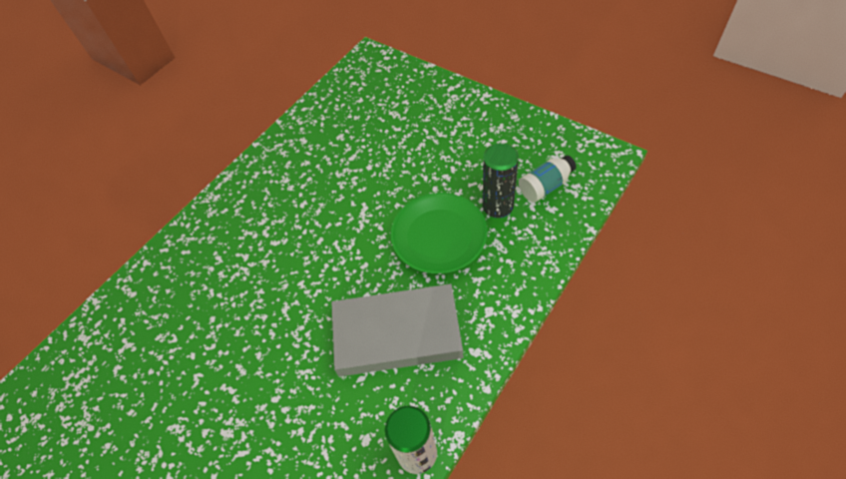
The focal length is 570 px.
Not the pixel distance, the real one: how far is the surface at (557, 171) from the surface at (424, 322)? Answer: 34.1 cm
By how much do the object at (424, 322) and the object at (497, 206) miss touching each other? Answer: 15.4 cm
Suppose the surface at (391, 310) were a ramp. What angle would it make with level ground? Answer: 0°
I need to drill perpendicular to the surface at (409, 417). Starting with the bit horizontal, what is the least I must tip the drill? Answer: 90°
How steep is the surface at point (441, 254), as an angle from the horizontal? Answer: 0°
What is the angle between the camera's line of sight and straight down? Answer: 33°
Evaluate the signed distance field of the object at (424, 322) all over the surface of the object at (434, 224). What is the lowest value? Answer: 2.7 cm
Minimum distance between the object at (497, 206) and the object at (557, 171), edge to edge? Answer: 2.2 cm
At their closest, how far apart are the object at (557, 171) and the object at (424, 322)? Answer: 21.4 cm
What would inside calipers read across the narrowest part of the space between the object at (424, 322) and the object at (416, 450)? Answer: 9.5 cm
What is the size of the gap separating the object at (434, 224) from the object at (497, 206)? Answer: 1.0 cm
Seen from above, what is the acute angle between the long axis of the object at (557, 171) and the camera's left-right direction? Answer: 36°
